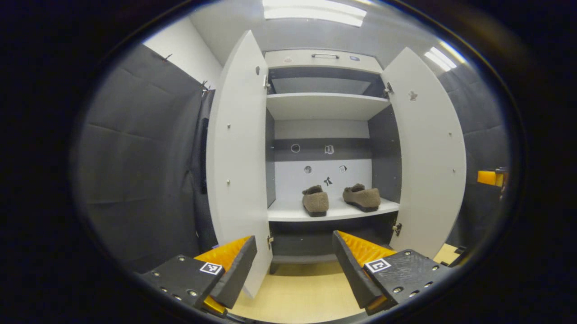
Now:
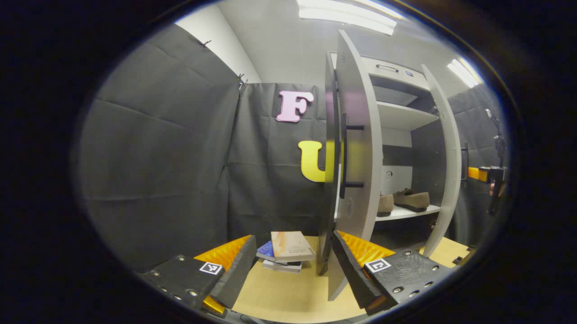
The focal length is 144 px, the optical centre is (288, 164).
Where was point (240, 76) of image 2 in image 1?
[203, 83]
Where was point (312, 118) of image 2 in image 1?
hidden
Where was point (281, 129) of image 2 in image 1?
hidden
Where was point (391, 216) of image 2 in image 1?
[329, 216]
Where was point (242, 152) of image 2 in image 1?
[203, 156]
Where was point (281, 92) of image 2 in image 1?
hidden
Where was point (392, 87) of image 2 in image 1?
[333, 75]
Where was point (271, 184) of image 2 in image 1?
hidden
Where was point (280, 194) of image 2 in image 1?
hidden
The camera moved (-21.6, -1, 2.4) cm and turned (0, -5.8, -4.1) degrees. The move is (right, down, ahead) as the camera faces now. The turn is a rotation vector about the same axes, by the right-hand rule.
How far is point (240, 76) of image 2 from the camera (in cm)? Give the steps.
In image 1: (203, 83)
Lens distortion: too large to triangulate
Depth ≈ 109.2 cm
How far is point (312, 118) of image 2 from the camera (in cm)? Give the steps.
In image 1: hidden, so can't triangulate
Depth ≈ 105.2 cm
